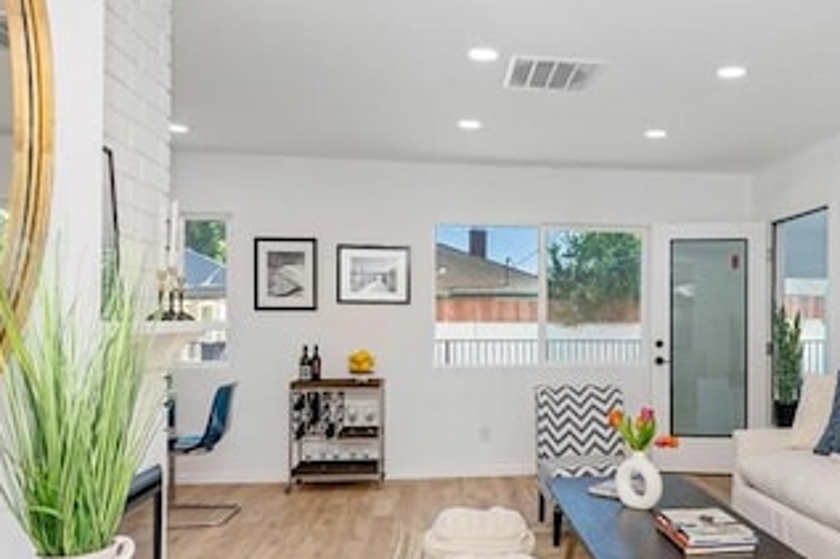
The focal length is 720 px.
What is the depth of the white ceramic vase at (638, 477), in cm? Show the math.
Edge pixels: (638, 451), (638, 509)
Physical size ≈ 24.1 cm
Size in pixels = 509 - 451 = 58 px
Distance = focal length · physical size / size in pixels = 720 · 24.1 / 58 = 299.2 cm
